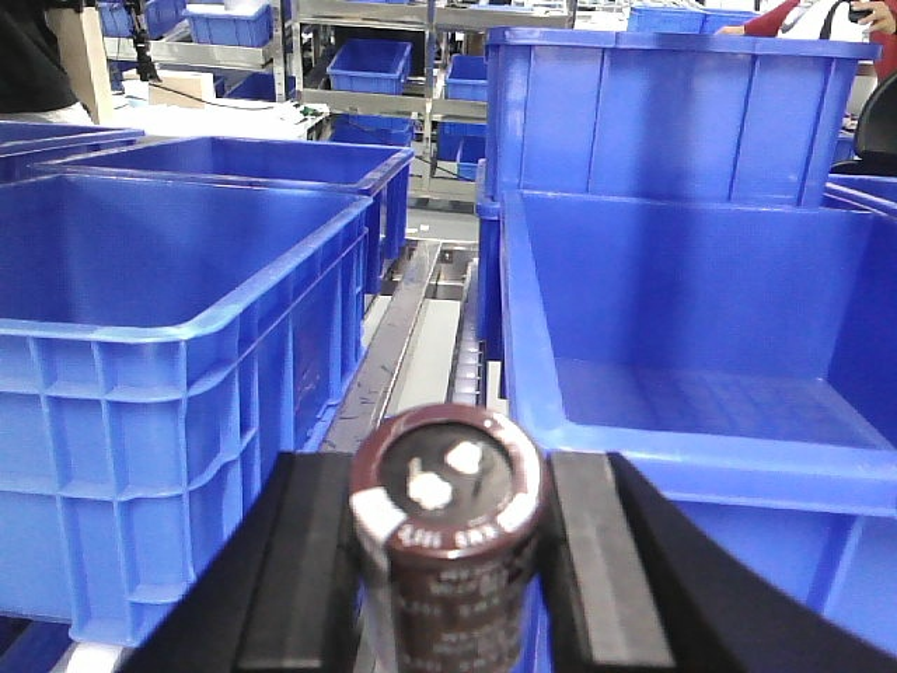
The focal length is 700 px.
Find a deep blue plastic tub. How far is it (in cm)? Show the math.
Pixel: (677, 118)
Endpoints: (678, 199), (682, 35)
Span in pixels = √((682 − 678)² + (199 − 35)²) = 164 px
Real span ≈ 14.0 cm
Depth = focal length × real span ÷ span in pixels = 700 × 14.0 ÷ 164 = 59.8 cm
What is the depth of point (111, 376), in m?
0.278
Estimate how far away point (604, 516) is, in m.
0.096
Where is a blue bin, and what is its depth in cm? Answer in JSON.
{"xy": [170, 382], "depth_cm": 28.4}
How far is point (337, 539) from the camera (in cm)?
8.9
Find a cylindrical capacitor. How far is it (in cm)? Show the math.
Pixel: (446, 476)
Endpoints: (360, 538), (534, 538)
Span in pixels = 534 − 360 = 174 px
Real span ≈ 2.3 cm
Depth = focal length × real span ÷ span in pixels = 700 × 2.3 ÷ 174 = 9.3 cm
